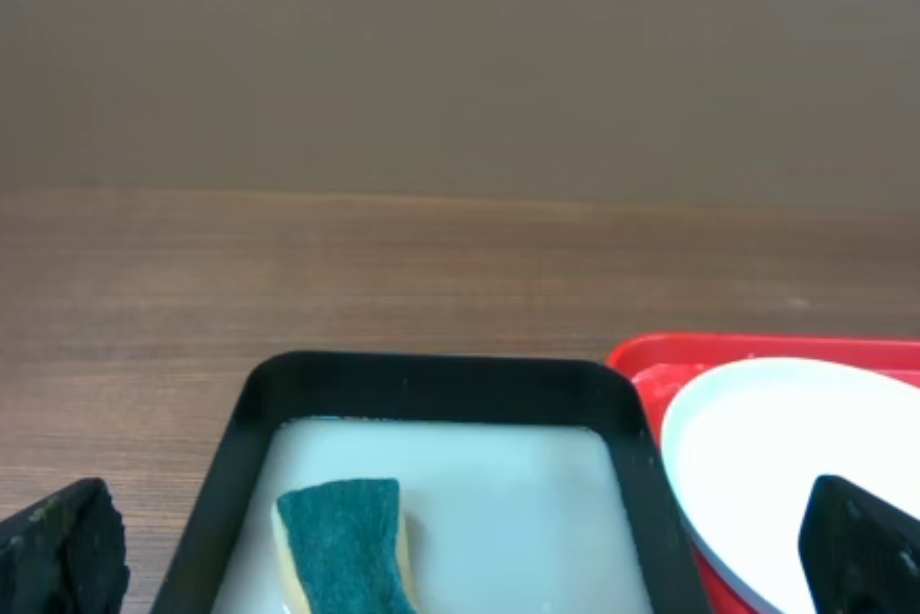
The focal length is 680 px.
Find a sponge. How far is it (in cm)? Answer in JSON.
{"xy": [339, 520], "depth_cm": 26.5}
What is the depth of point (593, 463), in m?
0.34
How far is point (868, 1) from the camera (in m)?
0.54
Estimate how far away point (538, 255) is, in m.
0.54
